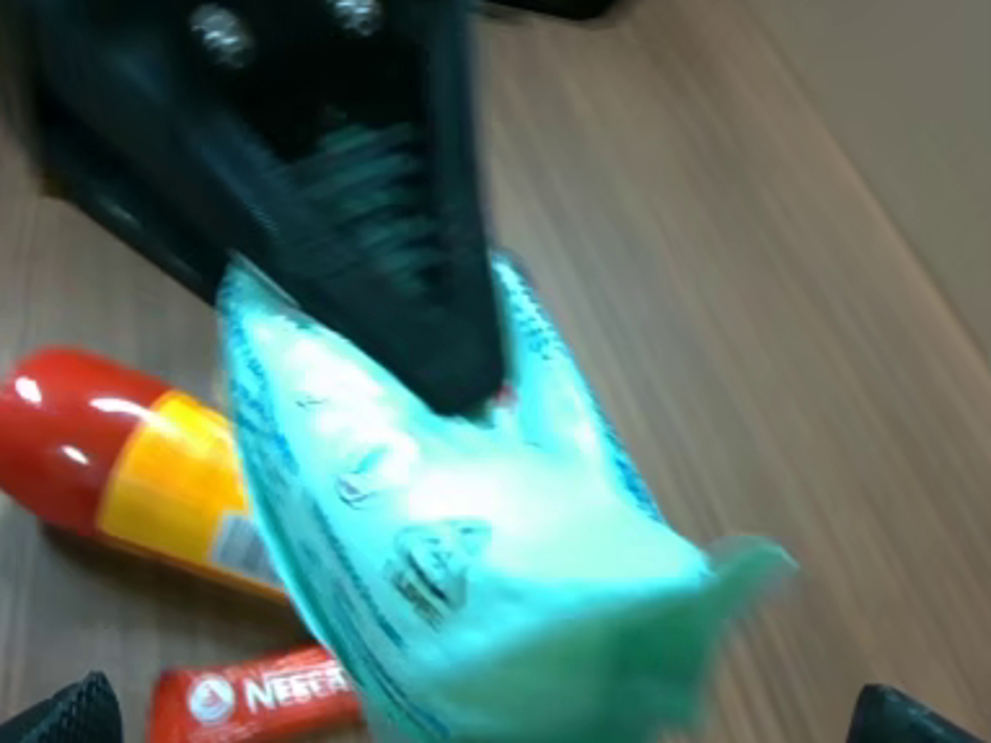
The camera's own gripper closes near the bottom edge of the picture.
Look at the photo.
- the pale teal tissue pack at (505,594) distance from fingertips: 2.4 centimetres
